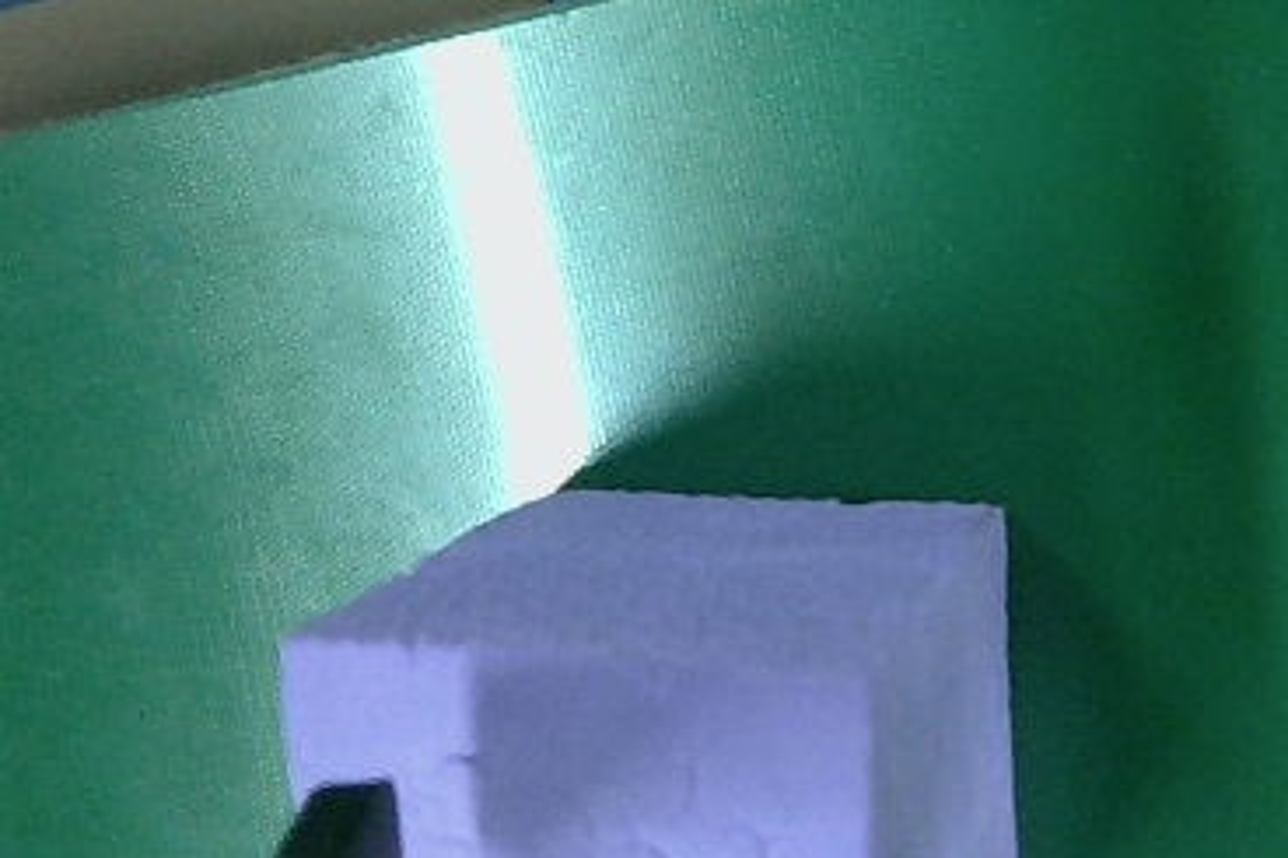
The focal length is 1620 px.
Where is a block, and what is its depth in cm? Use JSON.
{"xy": [691, 740], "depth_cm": 15.2}
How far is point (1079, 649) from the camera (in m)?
0.188
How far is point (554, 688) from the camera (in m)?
0.157
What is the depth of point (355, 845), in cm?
13.2
